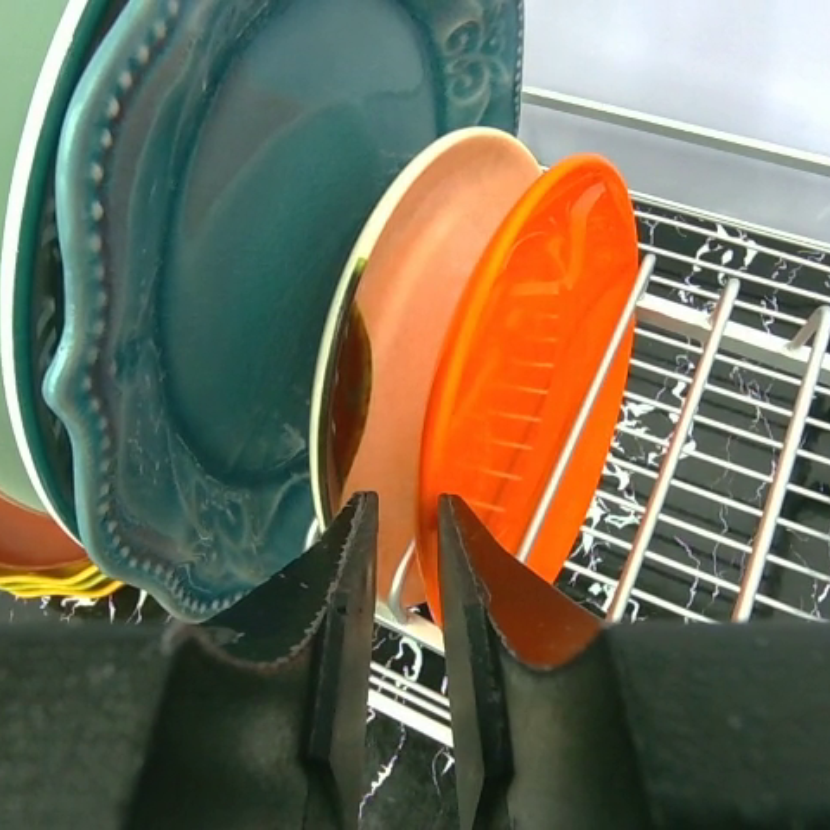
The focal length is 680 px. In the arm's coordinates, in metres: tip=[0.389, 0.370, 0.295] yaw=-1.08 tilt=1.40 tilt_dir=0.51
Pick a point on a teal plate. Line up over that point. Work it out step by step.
Teal plate: pixel (239, 130)
Where the gripper would land: (426, 585)
Gap right in the picture ≈ -0.027 m
Gap up in the picture ≈ 0.059 m
Picture right, in the arm's axes = (cos(yaw), sin(yaw)) = (cos(-1.08), sin(-1.08)) = (0.471, -0.882)
Picture up, in the arm's axes = (-sin(yaw), cos(yaw)) = (0.882, 0.471)
Move = gap right * picture right + gap up * picture up = -0.027 * (0.471, -0.882) + 0.059 * (0.882, 0.471) = (0.039, 0.052) m
Target = tip + move = (0.389, 0.370) + (0.039, 0.052) = (0.428, 0.422) m
Length of the move = sqrt(0.039^2 + 0.052^2) = 0.065 m
Lined up before the move (within 0.02 m)? 0.065 >= 0.02, so no
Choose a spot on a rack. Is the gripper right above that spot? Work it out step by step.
Rack: pixel (723, 510)
Where the gripper would land: (426, 585)
Gap right in the picture ≈ 0.172 m
Gap up in the picture ≈ 0.108 m
Picture right, in the arm's axes = (cos(yaw), sin(yaw)) = (cos(-1.08), sin(-1.08)) = (0.471, -0.882)
Picture up, in the arm's axes = (-sin(yaw), cos(yaw)) = (0.882, 0.471)
Move = gap right * picture right + gap up * picture up = 0.172 * (0.471, -0.882) + 0.108 * (0.882, 0.471) = (0.176, -0.101) m
Target = tip + move = (0.389, 0.370) + (0.176, -0.101) = (0.565, 0.269) m
Length of the move = sqrt(0.176^2 + (-0.101)^2) = 0.203 m
Lined up (within 0.02 m)? 0.203 >= 0.02, so no
